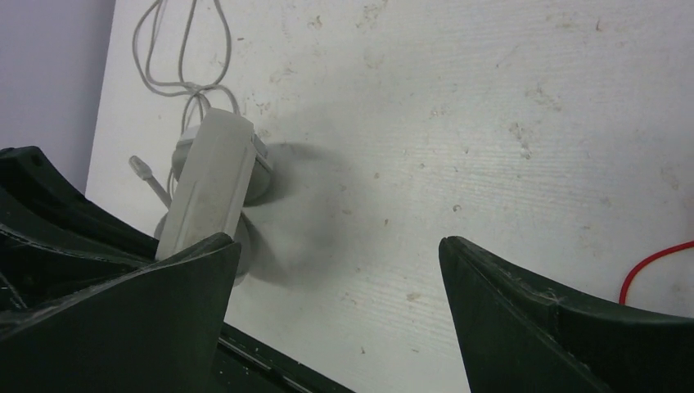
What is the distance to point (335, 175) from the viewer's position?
349 millimetres

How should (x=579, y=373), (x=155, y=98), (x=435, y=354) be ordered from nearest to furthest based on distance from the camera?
(x=579, y=373) → (x=435, y=354) → (x=155, y=98)

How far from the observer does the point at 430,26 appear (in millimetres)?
307

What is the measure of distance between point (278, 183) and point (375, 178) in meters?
0.120

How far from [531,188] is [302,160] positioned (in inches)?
8.59

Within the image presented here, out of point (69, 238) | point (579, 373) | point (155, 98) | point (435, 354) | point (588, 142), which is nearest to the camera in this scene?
point (579, 373)

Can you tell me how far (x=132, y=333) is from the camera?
7.6 cm

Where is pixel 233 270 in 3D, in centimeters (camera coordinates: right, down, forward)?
(-4.6, 3.1, 14.8)

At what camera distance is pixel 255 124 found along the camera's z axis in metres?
0.420

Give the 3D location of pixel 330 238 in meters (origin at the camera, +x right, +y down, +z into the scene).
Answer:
(-0.014, 0.042, 0.346)

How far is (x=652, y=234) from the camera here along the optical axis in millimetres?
213

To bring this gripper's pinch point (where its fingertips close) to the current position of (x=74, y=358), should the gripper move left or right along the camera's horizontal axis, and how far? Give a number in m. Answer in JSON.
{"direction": "left", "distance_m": 0.043}

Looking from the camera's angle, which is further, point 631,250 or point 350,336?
point 350,336

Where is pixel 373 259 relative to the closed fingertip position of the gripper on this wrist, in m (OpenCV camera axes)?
(0.029, 0.038, 0.168)

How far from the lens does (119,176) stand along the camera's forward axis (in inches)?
23.59

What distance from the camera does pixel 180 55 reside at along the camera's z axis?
525 millimetres

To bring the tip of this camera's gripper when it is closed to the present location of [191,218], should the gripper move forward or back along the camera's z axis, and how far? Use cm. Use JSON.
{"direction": "forward", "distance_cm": 8.1}

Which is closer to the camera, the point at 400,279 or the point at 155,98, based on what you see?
the point at 400,279

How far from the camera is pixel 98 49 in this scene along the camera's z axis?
68.3 centimetres

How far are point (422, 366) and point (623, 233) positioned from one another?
0.172 metres

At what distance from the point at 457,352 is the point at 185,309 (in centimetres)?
23.2

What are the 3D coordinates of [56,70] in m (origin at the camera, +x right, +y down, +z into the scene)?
(-0.523, -0.227, 0.638)

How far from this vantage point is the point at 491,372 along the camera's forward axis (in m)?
0.099

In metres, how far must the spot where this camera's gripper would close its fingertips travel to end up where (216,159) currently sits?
0.135

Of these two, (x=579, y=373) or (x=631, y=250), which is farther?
(x=631, y=250)

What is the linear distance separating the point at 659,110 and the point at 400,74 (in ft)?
0.609

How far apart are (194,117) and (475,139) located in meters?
0.383
